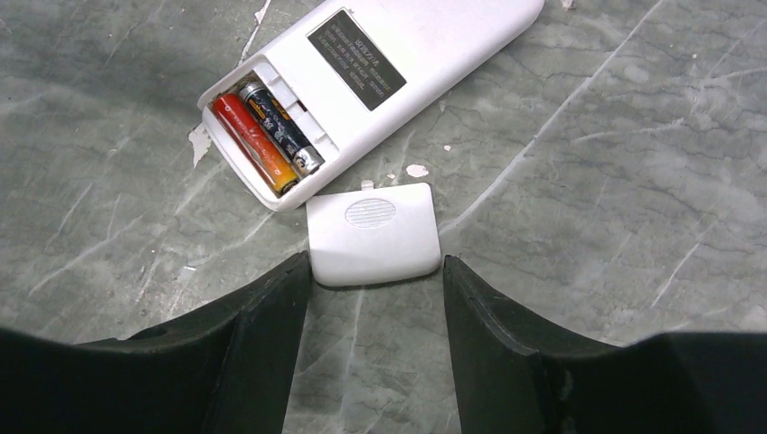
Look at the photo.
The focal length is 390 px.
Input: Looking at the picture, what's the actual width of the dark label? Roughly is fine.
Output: roughly 17 millimetres
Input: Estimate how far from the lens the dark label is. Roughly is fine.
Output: roughly 142 millimetres
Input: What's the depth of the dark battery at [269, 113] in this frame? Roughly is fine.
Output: roughly 145 millimetres
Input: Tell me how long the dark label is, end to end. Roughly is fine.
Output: roughly 36 millimetres
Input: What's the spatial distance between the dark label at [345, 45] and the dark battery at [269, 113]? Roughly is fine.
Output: roughly 37 millimetres
